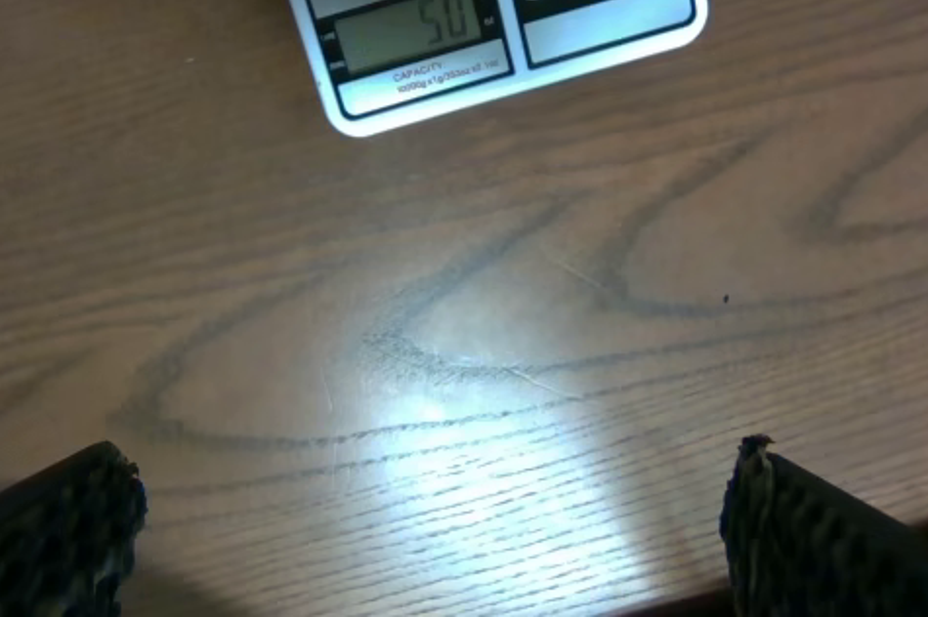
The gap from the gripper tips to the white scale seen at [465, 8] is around 19.0 cm.
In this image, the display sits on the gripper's left.
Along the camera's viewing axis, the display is 23.5 cm out.
